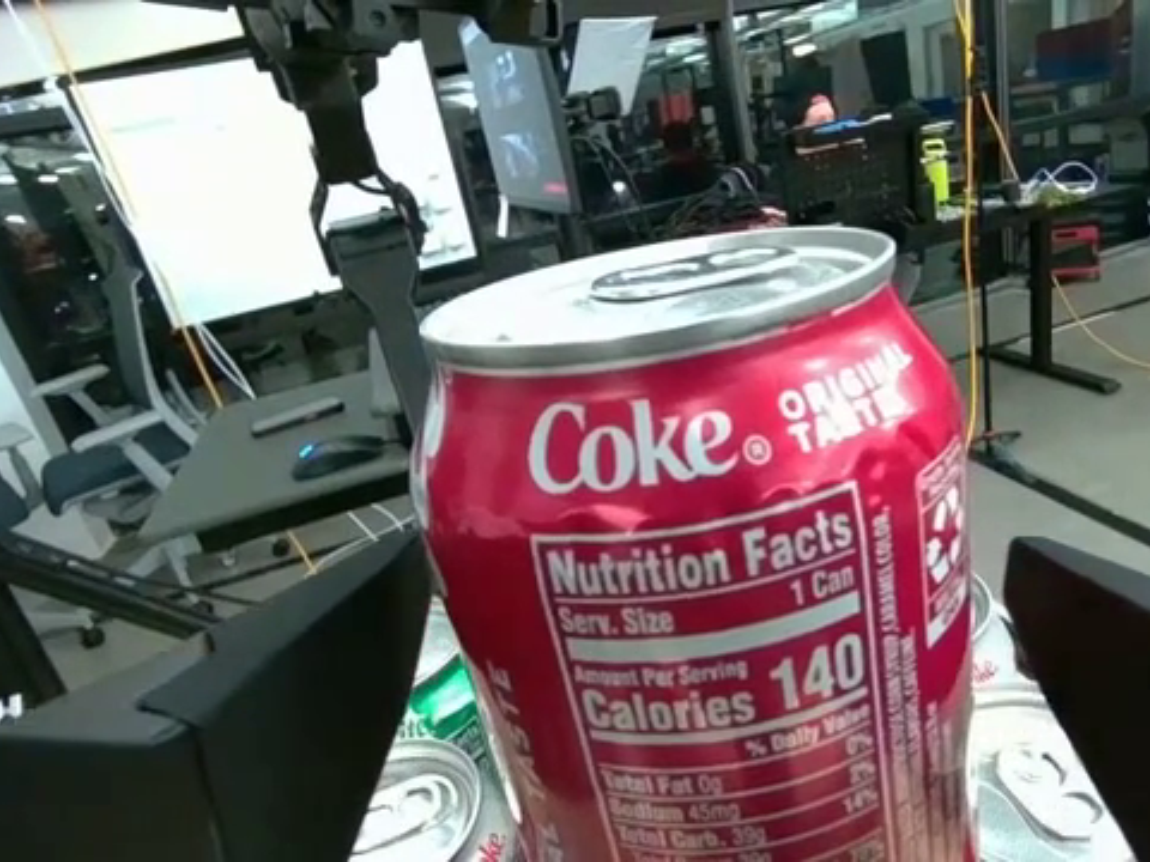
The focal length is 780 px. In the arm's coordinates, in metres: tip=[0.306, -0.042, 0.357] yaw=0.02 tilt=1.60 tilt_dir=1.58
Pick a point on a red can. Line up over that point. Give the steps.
Red can: pixel (688, 458)
Spot straight below the gripper: (739, 561)
Gap right in the picture ≈ -0.003 m
Gap up in the picture ≈ -0.038 m, after correcting for the viewing angle (in raw pixels, the point is above the landing spot)
Picture right, in the arm's axes = (cos(yaw), sin(yaw)) = (cos(0.02), sin(0.02)) = (1.000, 0.020)
Picture up, in the arm's axes = (-sin(yaw), cos(yaw)) = (-0.020, 1.000)
Move = gap right · picture right + gap up · picture up = -0.003 · (1.000, 0.020) + (-0.038) · (-0.020, 1.000) = (-0.002, -0.038) m
Target = tip + move = (0.306, -0.042) + (-0.002, -0.038) = (0.304, -0.080) m
Distance to move = √((-0.002)² + (-0.038)²) = 0.038 m
Lined up before the move (within 0.02 m)? 0.038 ≥ 0.02, so no
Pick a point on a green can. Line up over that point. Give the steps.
Green can: pixel (444, 719)
Spot straight below the gripper: (739, 561)
Gap right in the picture ≈ -0.089 m
Gap up in the picture ≈ 0.083 m, after correcting for the viewing angle (in raw pixels, the point is below the landing spot)
Picture right, in the arm's axes = (cos(yaw), sin(yaw)) = (cos(0.02), sin(0.02)) = (1.000, 0.020)
Picture up, in the arm's axes = (-sin(yaw), cos(yaw)) = (-0.020, 1.000)
Move = gap right · picture right + gap up · picture up = -0.089 · (1.000, 0.020) + 0.083 · (-0.020, 1.000) = (-0.091, 0.081) m
Target = tip + move = (0.306, -0.042) + (-0.091, 0.081) = (0.215, 0.039) m
Distance to move = √((-0.091)² + 0.081²) = 0.122 m
Lined up before the move (within 0.02 m)? 0.122 ≥ 0.02, so no
